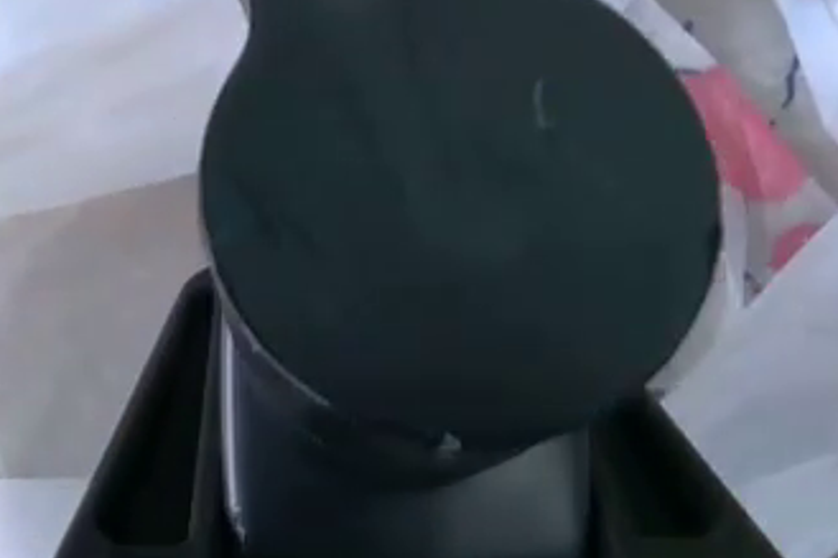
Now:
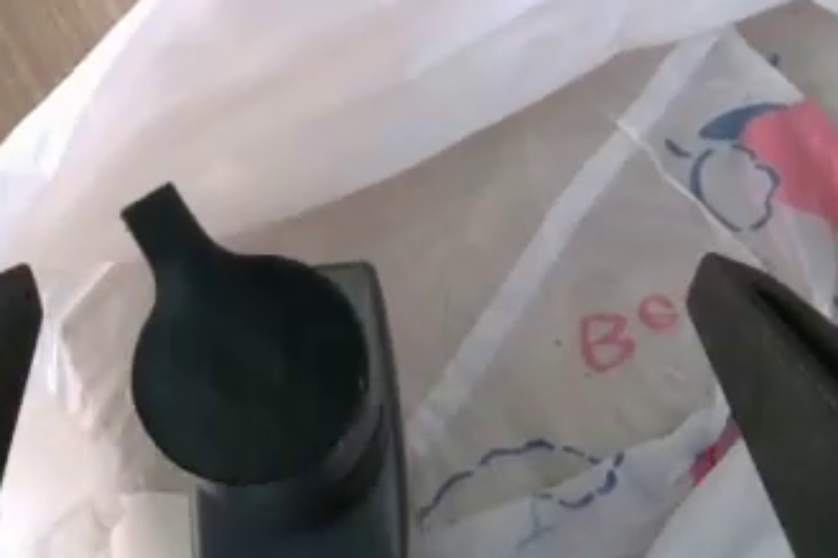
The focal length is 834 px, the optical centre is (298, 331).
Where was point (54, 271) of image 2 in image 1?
out of view
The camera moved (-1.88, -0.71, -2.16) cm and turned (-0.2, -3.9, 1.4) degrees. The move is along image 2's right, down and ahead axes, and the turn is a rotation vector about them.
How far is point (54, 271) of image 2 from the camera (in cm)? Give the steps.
Same point in image 1: out of view, so can't triangulate
Depth ≈ 23.5 cm
